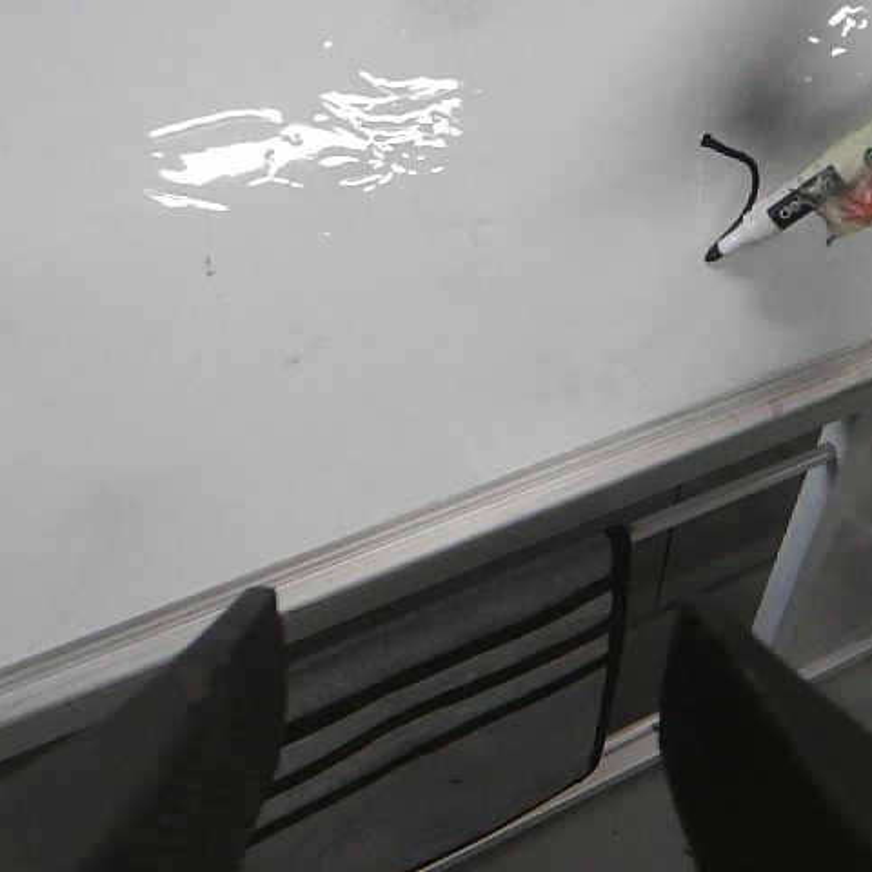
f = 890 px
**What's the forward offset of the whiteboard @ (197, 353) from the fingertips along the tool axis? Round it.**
18 centimeters

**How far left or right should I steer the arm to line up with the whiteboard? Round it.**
9 centimeters left

